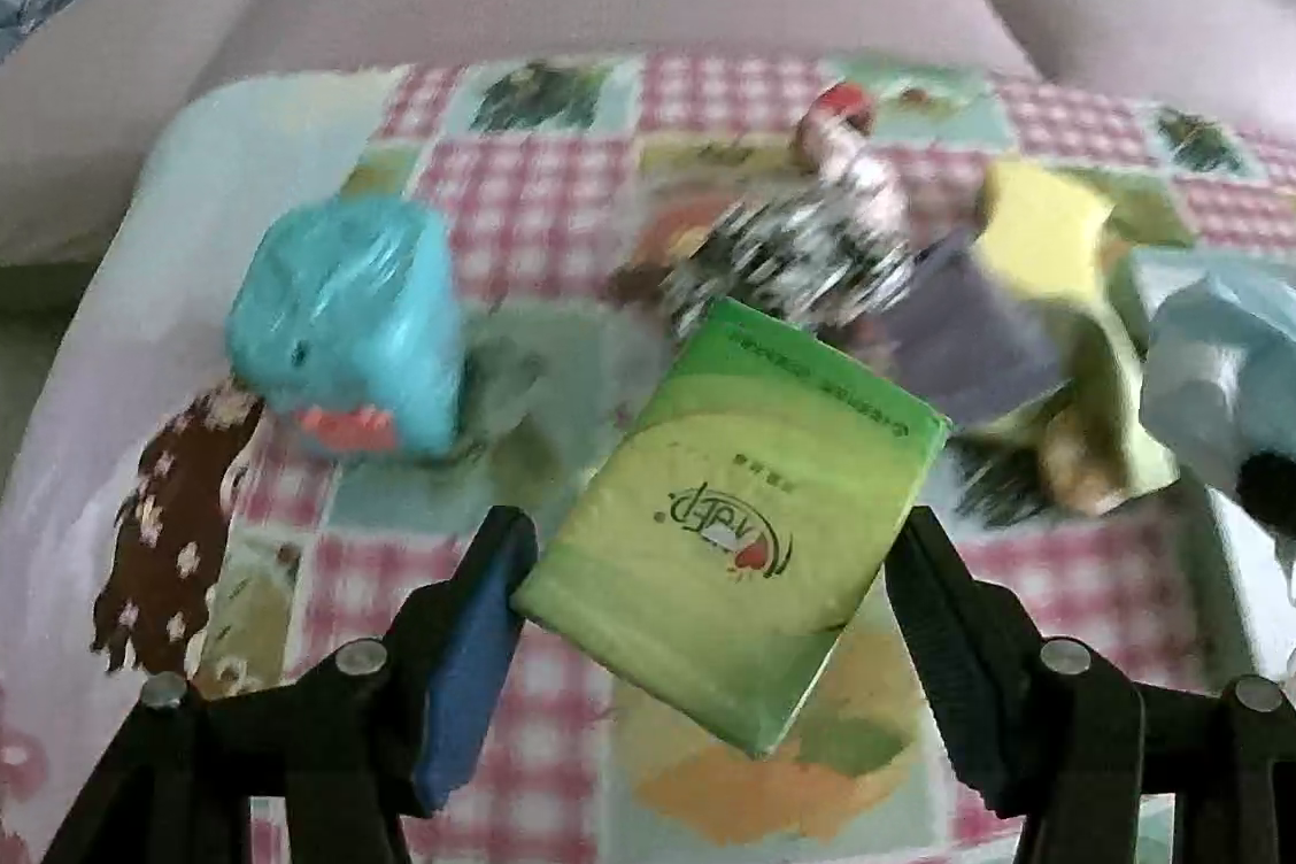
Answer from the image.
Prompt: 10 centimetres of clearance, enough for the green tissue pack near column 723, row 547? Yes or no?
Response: Yes

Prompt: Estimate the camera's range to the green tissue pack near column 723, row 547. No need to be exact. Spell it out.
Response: Ten centimetres

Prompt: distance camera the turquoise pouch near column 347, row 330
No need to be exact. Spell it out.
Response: Twenty-one centimetres

